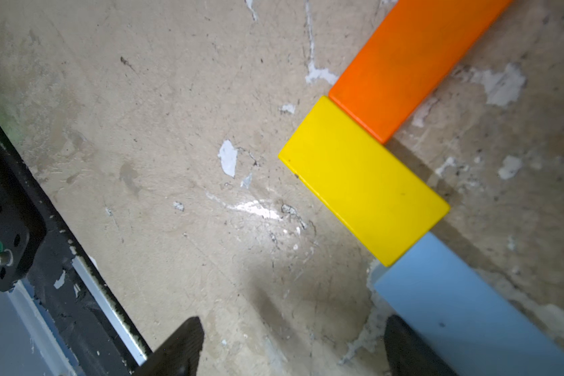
What's the planar correction from the current tool axis to the corner yellow block at x=385, y=204 (inches)? A rough figure will do. Return JSON. Positive means right and up.
Answer:
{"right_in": 1, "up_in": 2}
If the end effector travels 1 in straight along where it's pointed, does it stop short of the corner yellow block at x=385, y=204? Return JSON.
Answer:
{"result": false}
How far across, left or right, is the light-blue rectangular matte block at x=508, y=361 from the jaws (inches)? A rough figure will do. Return JSON. Positive means right.
Answer:
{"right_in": 3}
